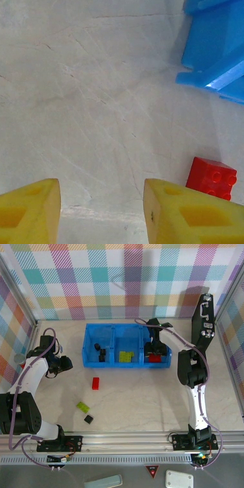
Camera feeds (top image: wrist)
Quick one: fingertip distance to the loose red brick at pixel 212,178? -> 0.151 m
